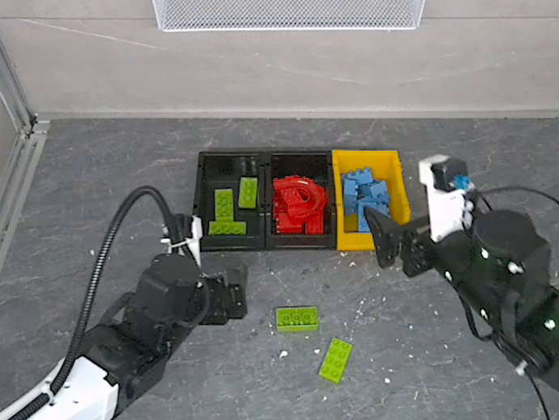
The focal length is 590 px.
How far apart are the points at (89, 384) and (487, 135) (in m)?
0.933
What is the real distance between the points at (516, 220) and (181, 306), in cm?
36.1
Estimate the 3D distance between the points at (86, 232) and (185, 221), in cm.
39.9
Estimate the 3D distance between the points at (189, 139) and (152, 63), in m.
0.168
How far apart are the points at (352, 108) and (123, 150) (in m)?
0.485
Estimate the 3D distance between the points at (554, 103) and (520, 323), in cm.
82.0
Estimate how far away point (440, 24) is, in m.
1.093
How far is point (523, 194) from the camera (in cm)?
111.6
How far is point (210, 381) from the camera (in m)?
0.882
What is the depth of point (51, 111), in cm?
125.9
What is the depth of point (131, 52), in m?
1.143
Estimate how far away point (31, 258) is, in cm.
101.2
